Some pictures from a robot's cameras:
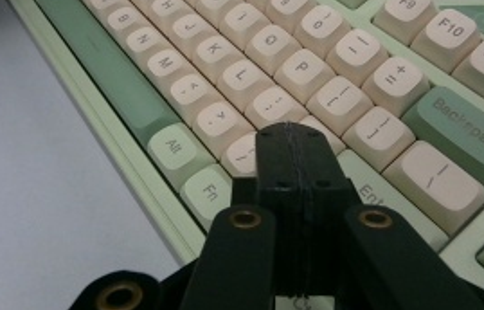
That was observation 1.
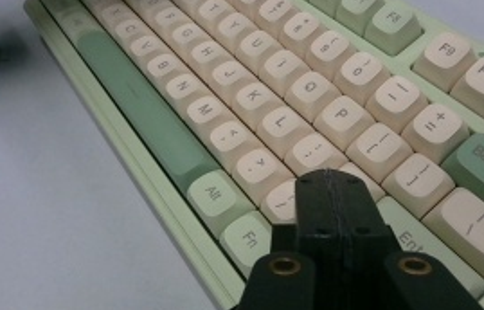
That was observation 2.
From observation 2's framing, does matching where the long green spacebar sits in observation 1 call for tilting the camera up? No.
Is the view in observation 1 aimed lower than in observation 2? Yes.
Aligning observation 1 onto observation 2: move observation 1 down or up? Down.
